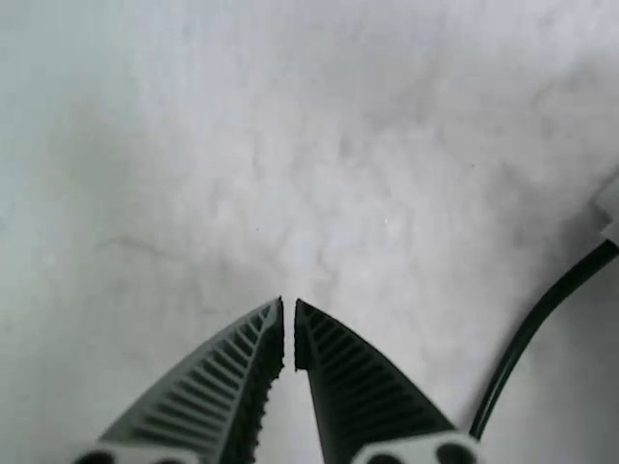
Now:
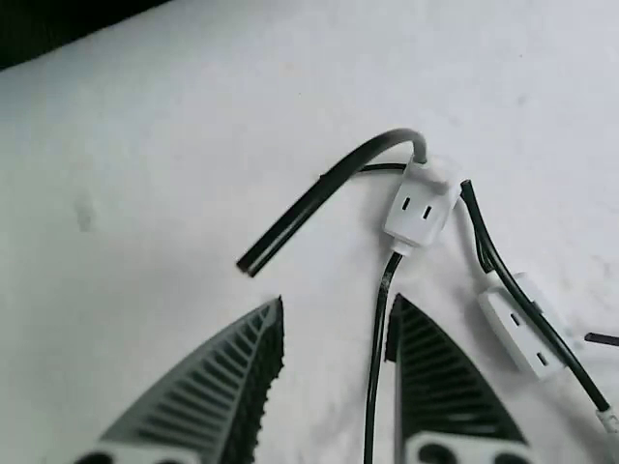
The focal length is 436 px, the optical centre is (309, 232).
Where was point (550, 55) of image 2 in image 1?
out of view
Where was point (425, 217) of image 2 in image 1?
out of view
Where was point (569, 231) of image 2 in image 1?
out of view
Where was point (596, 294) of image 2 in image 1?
out of view
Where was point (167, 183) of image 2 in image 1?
out of view
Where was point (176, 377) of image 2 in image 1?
on the gripper
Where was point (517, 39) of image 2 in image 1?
out of view
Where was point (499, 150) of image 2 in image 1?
out of view
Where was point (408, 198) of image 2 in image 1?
out of view
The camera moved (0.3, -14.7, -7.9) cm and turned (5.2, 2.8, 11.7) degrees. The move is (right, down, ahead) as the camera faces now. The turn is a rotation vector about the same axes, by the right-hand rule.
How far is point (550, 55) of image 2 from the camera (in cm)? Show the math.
In image 1: out of view, so can't triangulate
Estimated depth ≈ 24.7 cm
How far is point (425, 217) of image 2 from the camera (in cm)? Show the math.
In image 1: out of view, so can't triangulate
Estimated depth ≈ 22.4 cm
